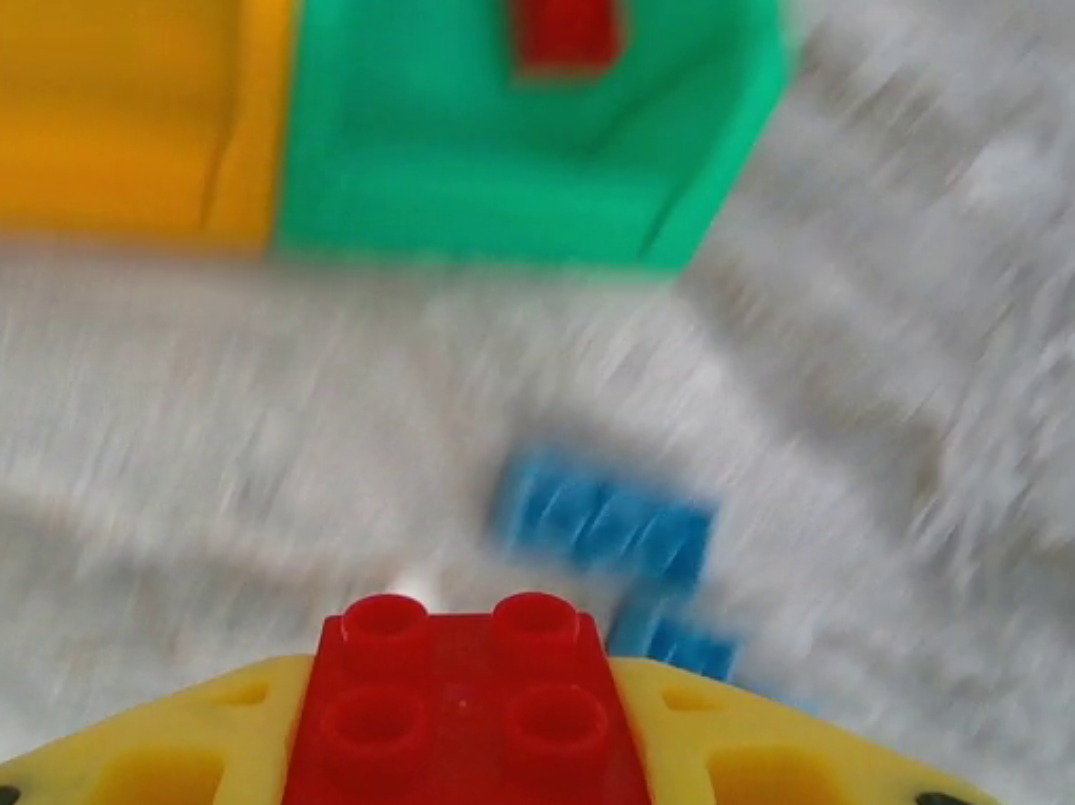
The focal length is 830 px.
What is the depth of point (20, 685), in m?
0.220
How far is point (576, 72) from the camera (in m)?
0.264
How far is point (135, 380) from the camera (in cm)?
23.4
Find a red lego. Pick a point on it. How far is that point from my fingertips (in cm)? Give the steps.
Where the fingertips would meet: at (462, 710), depth ≈ 9.3 cm
Red lego: at (466, 772), depth ≈ 6.2 cm
Ahead = object depth - fingertip depth = 6.2 - 9.3 = -3.1 cm
Right of the fingertips ≈ 0.0 cm
Down from the fingertips ≈ -0.7 cm
Total distance = sqrt(ahead^2 + right^2 + down^2) = sqrt((-3.1)^2 + 0.0^2 + (-0.7)^2) = 3.2 cm
